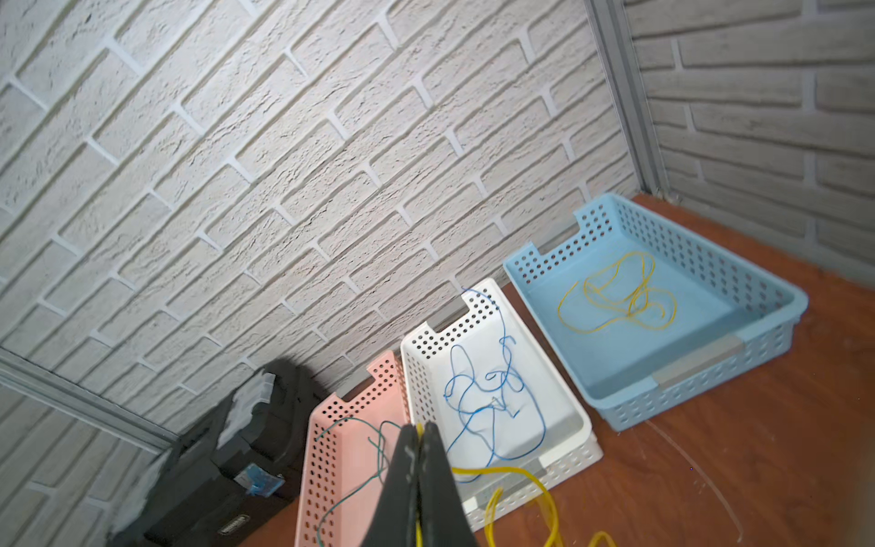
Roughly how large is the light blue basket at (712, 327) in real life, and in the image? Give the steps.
True span ≈ 29.6 cm
Edge pixels: (601, 196), (718, 383)
Apparent span = √((718 − 601)² + (383 − 196)²) = 221 px
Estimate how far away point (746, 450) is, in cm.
29.6
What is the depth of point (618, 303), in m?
0.467
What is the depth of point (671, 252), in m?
0.432
